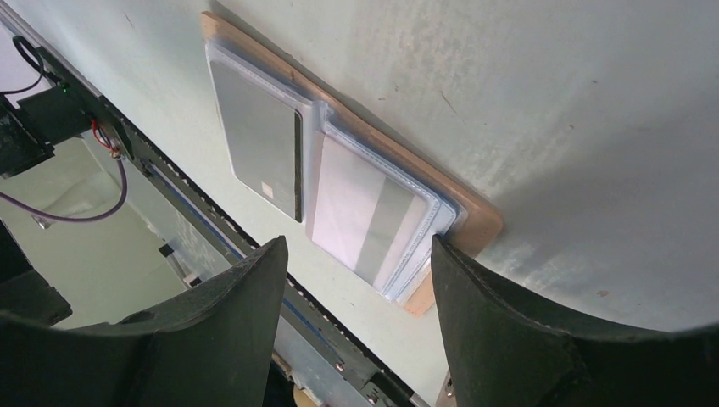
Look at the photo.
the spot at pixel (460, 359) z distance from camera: 107 mm
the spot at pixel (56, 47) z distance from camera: 440 mm
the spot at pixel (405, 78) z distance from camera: 115 mm
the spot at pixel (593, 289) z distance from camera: 114 mm
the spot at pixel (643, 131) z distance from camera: 80 mm
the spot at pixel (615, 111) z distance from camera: 81 mm
